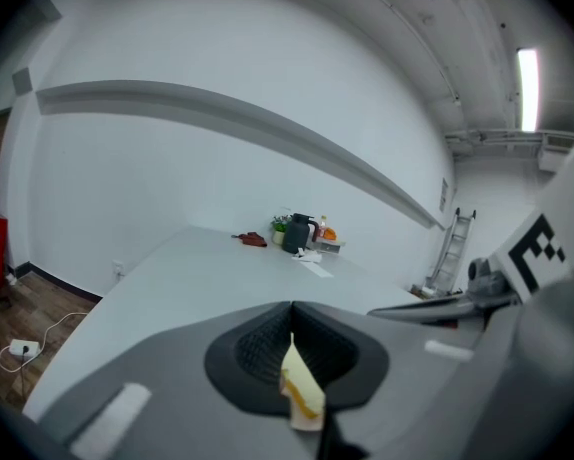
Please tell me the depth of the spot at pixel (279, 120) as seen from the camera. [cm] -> It's 75.2 cm away.
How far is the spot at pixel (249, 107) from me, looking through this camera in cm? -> Maybe 66.6 cm.
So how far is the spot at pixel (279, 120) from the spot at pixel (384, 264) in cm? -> I'd say 179.1 cm.
